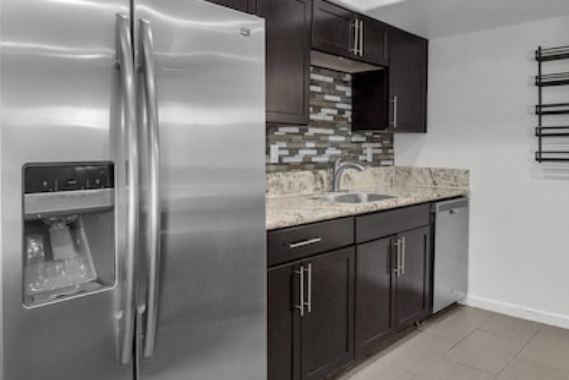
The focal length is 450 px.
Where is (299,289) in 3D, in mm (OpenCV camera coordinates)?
(64, 474, 2235)

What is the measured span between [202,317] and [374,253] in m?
1.56

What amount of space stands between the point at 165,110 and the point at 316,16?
1801 millimetres

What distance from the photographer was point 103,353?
1207 mm

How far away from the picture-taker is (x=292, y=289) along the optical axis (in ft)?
7.22

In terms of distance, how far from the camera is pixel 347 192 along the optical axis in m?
3.58

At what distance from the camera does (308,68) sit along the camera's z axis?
2727mm

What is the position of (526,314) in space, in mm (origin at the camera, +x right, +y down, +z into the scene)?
(1803, 919, 3685)

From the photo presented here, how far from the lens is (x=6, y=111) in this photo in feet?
3.24

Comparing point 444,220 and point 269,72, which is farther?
point 444,220

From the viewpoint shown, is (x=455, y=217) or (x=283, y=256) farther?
(x=455, y=217)

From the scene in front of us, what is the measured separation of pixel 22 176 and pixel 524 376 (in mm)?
2832

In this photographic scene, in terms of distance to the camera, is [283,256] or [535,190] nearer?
[283,256]

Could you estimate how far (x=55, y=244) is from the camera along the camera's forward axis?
3.94 ft

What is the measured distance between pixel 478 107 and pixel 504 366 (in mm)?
1959

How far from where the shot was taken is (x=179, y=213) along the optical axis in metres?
1.36

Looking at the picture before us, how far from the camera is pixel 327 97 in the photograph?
345 cm

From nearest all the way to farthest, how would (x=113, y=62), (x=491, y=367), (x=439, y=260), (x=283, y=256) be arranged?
1. (x=113, y=62)
2. (x=283, y=256)
3. (x=491, y=367)
4. (x=439, y=260)

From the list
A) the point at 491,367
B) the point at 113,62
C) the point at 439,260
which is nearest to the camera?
the point at 113,62

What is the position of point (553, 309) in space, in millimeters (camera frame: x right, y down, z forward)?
(1946, 857, 3586)

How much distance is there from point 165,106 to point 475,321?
10.3 ft

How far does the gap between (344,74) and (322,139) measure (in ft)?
2.06

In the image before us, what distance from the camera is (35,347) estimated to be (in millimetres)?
1078
